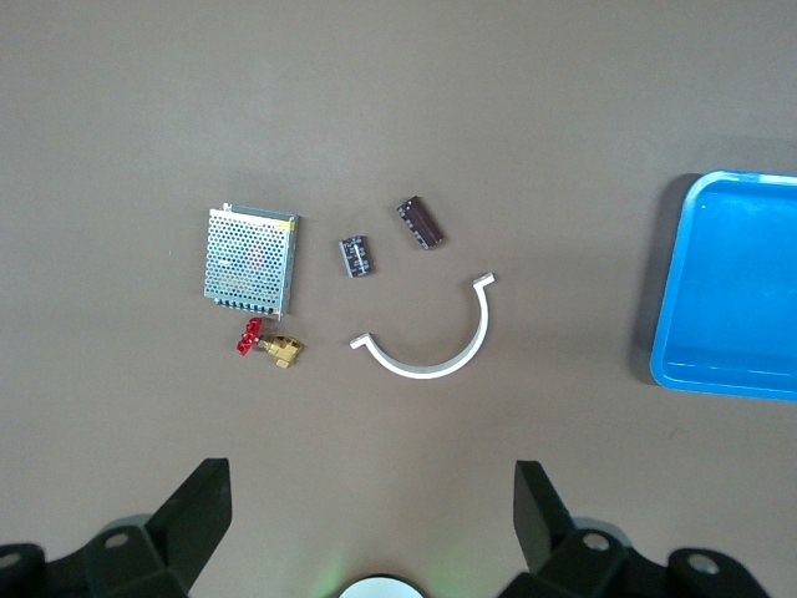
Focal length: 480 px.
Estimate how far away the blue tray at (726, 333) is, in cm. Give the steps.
Actual size ≈ 26.2 cm
Edges: (722, 392), (740, 172)
Size in the image = √((740 − 722)² + (392 − 172)²) = 221 px
Depth = focal length × actual size ÷ size in the image = 480 × 26.2 ÷ 221 = 56.9 cm
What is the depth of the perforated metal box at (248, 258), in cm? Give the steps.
Actual size ≈ 12.7 cm
Edges: (243, 309), (254, 208)
Size in the image = √((254 − 243)² + (309 − 208)²) = 102 px
Depth = focal length × actual size ÷ size in the image = 480 × 12.7 ÷ 102 = 59.8 cm
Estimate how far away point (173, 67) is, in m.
0.58
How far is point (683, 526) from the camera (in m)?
0.67
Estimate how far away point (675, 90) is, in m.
0.55
